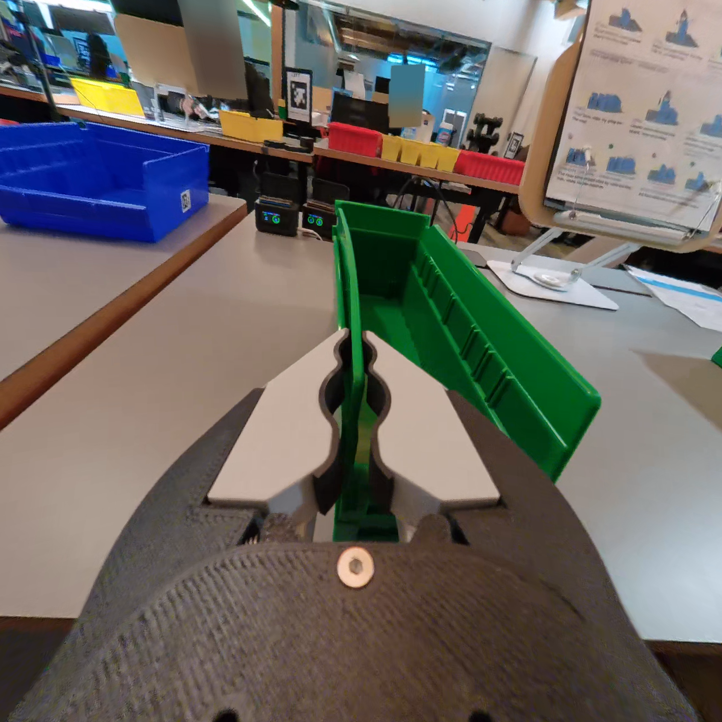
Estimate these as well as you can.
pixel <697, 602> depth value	19.1 cm
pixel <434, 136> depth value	245.5 cm
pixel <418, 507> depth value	6.8 cm
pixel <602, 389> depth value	35.9 cm
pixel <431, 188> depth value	177.3 cm
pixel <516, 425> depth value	16.2 cm
